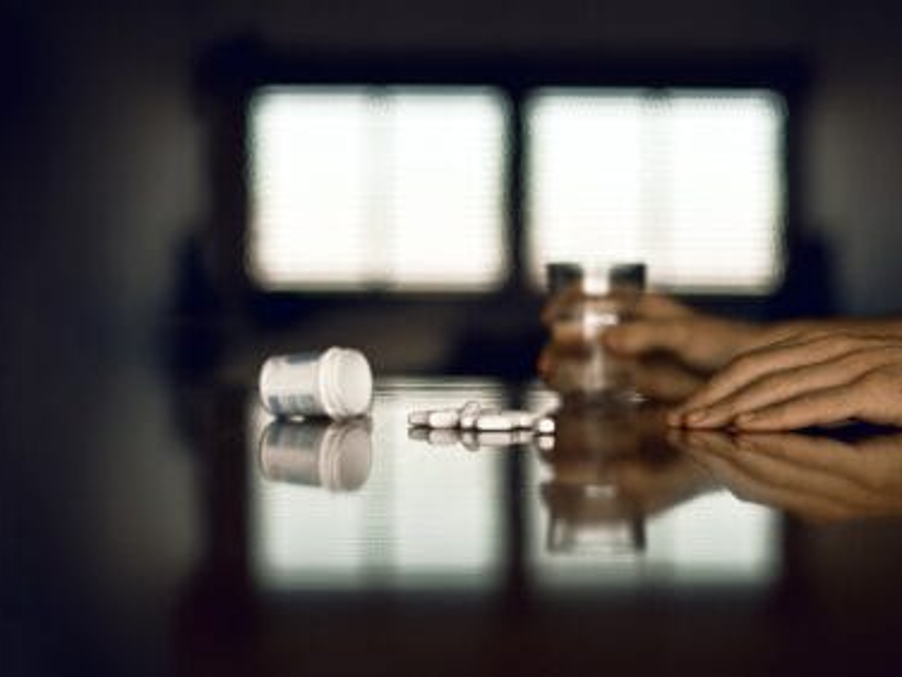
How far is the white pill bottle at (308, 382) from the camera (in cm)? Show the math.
Edge pixels: (257, 382), (373, 382)
Real size ~ 9.3 cm
Apparent size = 373 - 257 = 116 px
Focal length ~ 1580 px
Depth = focal length * real size / apparent size = 1580 * 9.3 / 116 = 126.7 cm
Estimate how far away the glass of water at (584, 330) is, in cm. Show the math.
Edge pixels: (615, 263), (615, 400)
Real size ~ 12.4 cm
Apparent size = 400 - 263 = 137 px
Depth = focal length * real size / apparent size = 1580 * 12.4 / 137 = 143.0 cm
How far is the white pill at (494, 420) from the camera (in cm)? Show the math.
Edge pixels: (475, 423), (512, 421)
Real size ~ 2.8 cm
Apparent size = sqrt((512 - 475)**2 + (423 - 421)**2) = 37 px
Depth = focal length * real size / apparent size = 1580 * 2.8 / 37 = 119.6 cm
